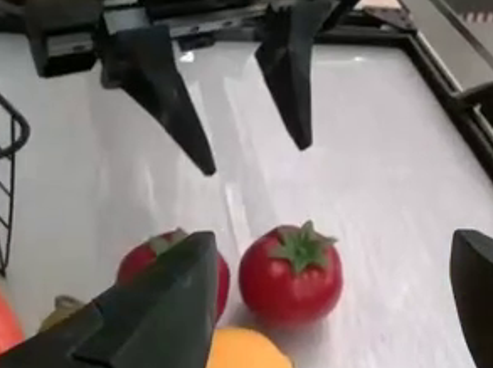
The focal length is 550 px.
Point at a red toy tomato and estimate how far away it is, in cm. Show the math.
Location: (290, 262)
Edges: (238, 282), (340, 268)
Size in pixels = sqrt((340 - 238)**2 + (282 - 268)**2) = 103 px
Physical size ~ 6.8 cm
Distance from the camera = focal length * physical size / size in pixels = 550 * 6.8 / 103 = 36.3 cm
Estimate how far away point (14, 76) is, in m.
0.549
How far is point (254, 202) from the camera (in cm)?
47.1
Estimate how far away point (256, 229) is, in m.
0.448
